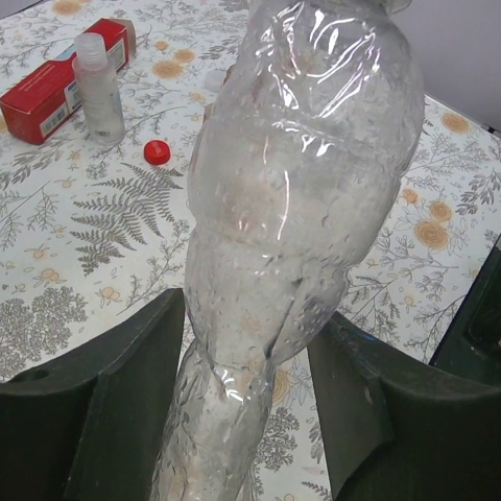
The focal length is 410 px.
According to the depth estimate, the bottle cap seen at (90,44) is 38.4cm from the camera.
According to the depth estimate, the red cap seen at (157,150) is 46.1cm from the camera.
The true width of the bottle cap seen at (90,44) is 2.7cm.
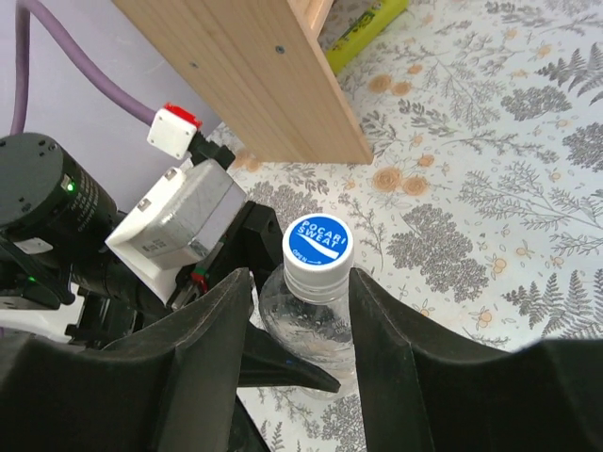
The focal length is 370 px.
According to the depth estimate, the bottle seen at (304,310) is 18.1cm from the camera.
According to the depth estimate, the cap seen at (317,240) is 15.2cm from the camera.
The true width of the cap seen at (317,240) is 2.8cm.
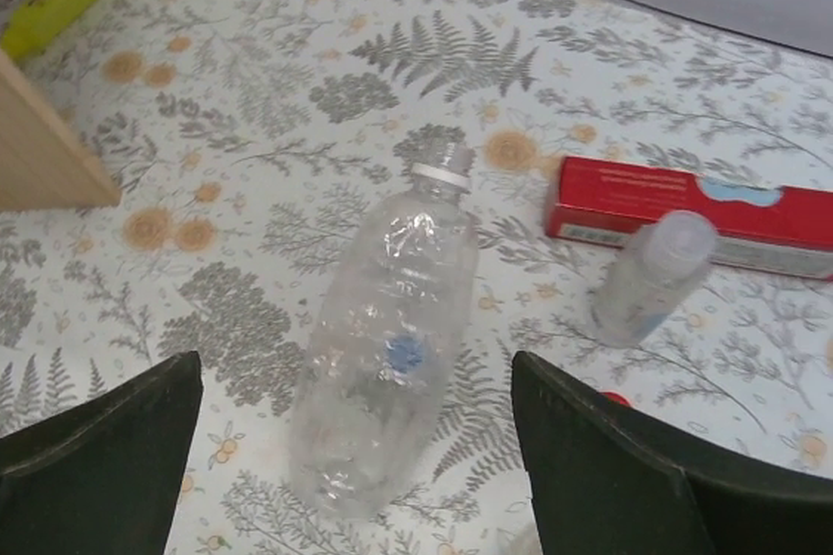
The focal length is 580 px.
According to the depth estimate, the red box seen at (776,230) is 34.3cm from the camera.
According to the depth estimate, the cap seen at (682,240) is 27.8cm from the camera.
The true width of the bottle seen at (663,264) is 3.9cm.
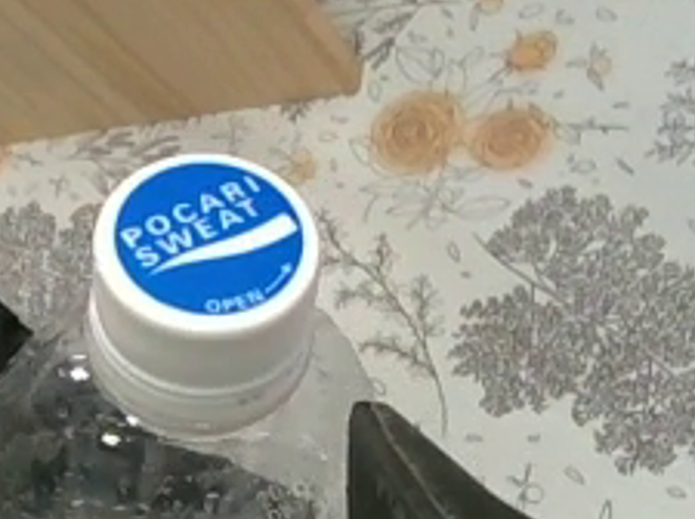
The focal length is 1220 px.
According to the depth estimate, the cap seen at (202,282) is 15.0cm from the camera.
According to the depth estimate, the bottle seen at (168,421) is 16.8cm from the camera.
